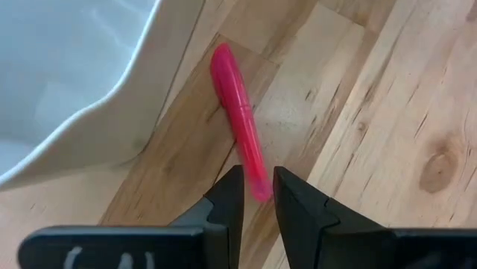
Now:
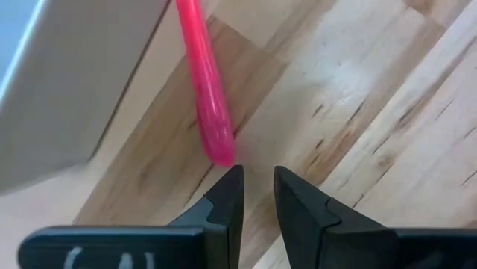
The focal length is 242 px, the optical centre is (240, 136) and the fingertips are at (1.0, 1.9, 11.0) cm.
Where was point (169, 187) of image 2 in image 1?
[192, 178]
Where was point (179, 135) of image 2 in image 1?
[198, 129]
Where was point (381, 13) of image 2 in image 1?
[337, 27]
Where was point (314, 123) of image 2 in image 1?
[308, 104]
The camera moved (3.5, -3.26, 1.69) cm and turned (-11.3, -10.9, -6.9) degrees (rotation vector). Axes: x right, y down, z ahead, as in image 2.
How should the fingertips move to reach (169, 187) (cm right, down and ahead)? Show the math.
In image 1: (192, 178)
Lens distortion: small
Corrected for the turn = (192, 178) rotated by (11.3, 10.9, 6.9) degrees = (237, 126)
Shift in x = 237 − 169 = 68 px
Pixels from centre = 237 − 240 = -3 px
Depth = (focal length × move right − pixels from centre × move ahead) / shift = (242 × 3.5 − (-3) × 1.69) / 68 = (847 − (-5.07)) / 68 = 852.07 / 68 = 12.5 cm
Right of the camera = (x − centre x) × depth / focal length = (169 − 240) × 12.5 / 242 = -3.7 cm
Down from the camera = (y − centre y) × depth / focal length = (187 − 136) × 12.5 / 242 = 2.6 cm
Offset = (right, down, depth) − fingertips = (-3.7, 2.6, 12.5) − (1.0, 1.9, 11.0) = (-4.7, 0.7, 1.5) cm
Between the fingers? maybe
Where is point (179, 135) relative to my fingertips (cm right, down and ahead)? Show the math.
In image 1: (198, 129)
Lens distortion: small
Corrected for the turn = (198, 129) rotated by (11.3, 10.9, 6.9) degrees = (248, 78)
Shift in x = 248 − 179 = 69 px
Pixels from centre = 248 − 240 = 8 px
Depth = (focal length × move right − pixels from centre × move ahead) / shift = (242 × 3.5 − 8 × 1.69) / 69 = (847 − 13.52) / 69 = 833.48 / 69 = 12.1 cm
Right of the camera = (x − centre x) × depth / focal length = (179 − 240) × 12.1 / 242 = -3.1 cm
Down from the camera = (y − centre y) × depth / focal length = (135 − 136) × 12.1 / 242 = 0.0 cm
Offset = (right, down, depth) − fingertips = (-3.1, 0.0, 12.1) − (1.0, 1.9, 11.0) = (-4.1, -1.9, 1.1) cm
Between the fingers? no
